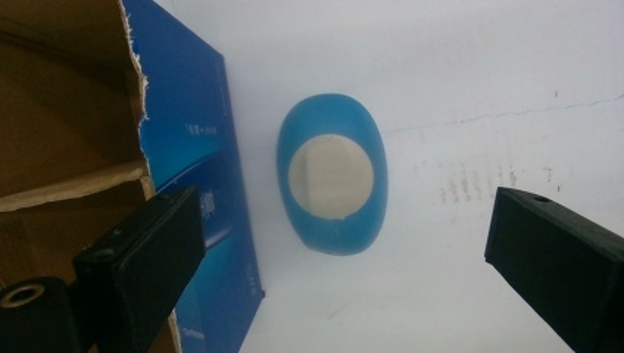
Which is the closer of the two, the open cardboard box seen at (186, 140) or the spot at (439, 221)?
The open cardboard box seen at (186, 140)
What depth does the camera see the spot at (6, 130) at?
18.2 cm
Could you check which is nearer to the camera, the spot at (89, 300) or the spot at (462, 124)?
The spot at (89, 300)
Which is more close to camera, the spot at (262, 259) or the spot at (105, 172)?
The spot at (105, 172)
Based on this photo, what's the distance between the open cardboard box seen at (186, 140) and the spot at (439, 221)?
24.5 cm
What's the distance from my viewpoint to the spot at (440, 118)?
30.5 cm
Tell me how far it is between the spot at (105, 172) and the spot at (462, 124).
30.1 cm
